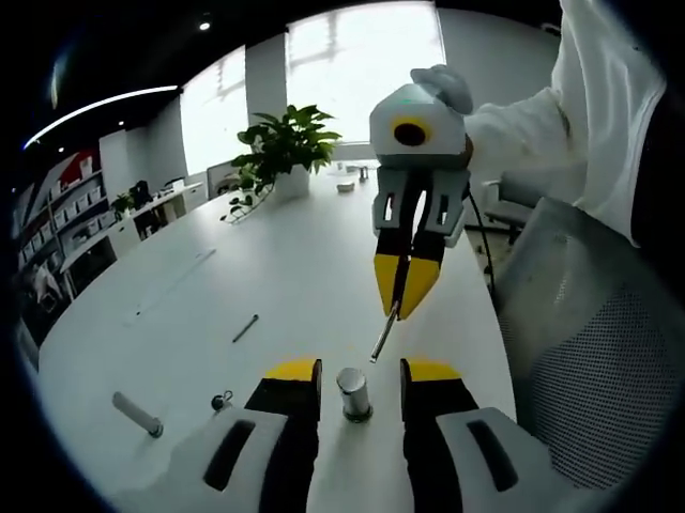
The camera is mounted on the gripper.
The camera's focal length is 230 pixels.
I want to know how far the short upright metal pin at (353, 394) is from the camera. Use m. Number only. 0.131
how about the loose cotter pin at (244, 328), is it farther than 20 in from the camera No
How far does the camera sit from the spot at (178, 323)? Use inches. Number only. 10.3
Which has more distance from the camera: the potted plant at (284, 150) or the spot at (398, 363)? potted plant at (284, 150)
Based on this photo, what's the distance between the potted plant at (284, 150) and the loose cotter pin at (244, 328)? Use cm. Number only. 63.7
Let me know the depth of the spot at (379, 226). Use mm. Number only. 181
